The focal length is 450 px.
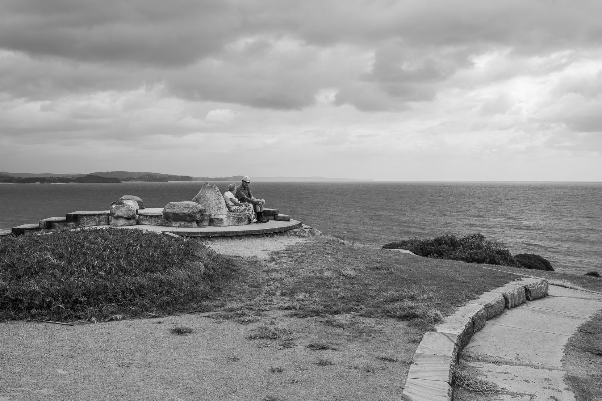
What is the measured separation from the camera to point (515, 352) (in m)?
4.88

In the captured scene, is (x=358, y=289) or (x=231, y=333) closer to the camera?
(x=231, y=333)

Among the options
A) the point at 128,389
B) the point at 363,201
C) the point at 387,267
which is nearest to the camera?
the point at 128,389

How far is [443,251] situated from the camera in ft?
48.0

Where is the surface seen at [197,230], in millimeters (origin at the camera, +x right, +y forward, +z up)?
(-2759, 12112, -801)

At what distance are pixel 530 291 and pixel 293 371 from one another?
17.9 feet

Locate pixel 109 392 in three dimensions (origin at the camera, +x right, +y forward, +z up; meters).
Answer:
(-1.46, 3.48, -1.46)

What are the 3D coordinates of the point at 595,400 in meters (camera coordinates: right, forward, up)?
(2.44, 3.71, -1.66)

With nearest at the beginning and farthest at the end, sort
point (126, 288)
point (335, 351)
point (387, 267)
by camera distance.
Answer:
point (335, 351), point (126, 288), point (387, 267)

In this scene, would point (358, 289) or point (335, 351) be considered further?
point (358, 289)

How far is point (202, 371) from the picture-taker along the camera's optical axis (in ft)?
12.9

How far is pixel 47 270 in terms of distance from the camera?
21.8 feet

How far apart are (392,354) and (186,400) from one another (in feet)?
6.62

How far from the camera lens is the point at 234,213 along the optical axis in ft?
44.6

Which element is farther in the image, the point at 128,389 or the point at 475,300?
the point at 475,300

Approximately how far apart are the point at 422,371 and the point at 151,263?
490 centimetres

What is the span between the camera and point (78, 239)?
27.6ft

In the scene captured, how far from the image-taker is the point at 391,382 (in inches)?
147

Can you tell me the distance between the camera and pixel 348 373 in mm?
3930

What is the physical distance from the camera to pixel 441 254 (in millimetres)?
14498

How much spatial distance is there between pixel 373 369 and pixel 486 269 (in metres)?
7.03

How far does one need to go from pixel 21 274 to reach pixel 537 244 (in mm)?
33220

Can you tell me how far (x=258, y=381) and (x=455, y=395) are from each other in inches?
64.2
